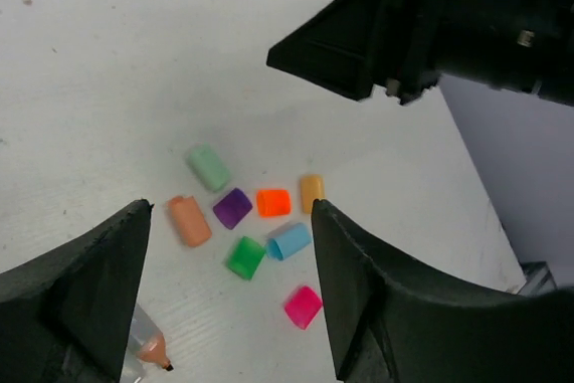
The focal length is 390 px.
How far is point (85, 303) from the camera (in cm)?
8.8
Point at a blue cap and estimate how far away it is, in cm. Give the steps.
Position in the image: (287, 242)
Opposite edges: (281, 231), (295, 253)
Size in pixels = sqrt((295 - 281)**2 + (253 - 231)**2) = 26 px
Real size ~ 2.4 cm
Depth = focal length * real size / size in pixels = 390 * 2.4 / 26 = 36.0 cm
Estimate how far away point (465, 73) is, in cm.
21.6
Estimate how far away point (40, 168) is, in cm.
29.8
